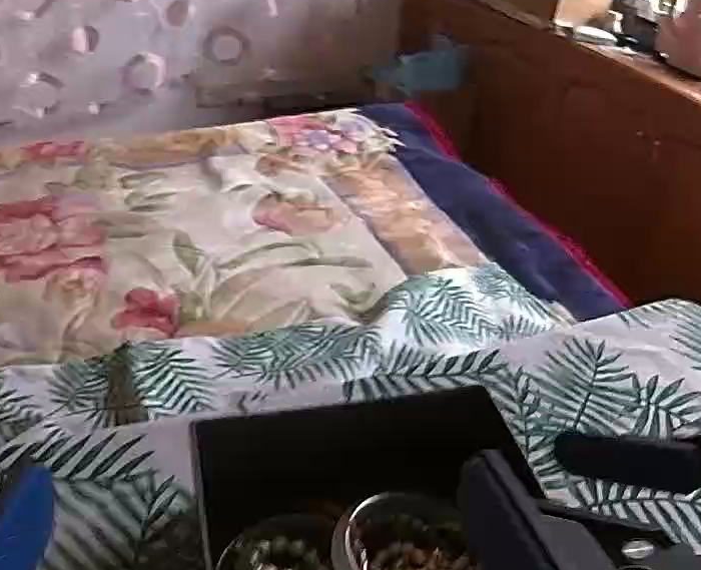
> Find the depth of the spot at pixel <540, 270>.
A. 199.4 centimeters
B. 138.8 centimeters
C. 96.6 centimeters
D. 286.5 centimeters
C
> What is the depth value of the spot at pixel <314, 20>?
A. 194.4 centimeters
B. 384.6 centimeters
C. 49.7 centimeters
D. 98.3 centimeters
A
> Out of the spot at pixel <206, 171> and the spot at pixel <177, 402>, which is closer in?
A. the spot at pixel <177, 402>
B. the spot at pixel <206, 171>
A
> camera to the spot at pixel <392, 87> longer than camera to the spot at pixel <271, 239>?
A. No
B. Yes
B
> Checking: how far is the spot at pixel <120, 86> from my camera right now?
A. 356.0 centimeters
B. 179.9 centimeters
B
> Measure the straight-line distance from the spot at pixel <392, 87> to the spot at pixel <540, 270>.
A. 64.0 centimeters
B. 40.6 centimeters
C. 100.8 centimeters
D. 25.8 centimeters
C
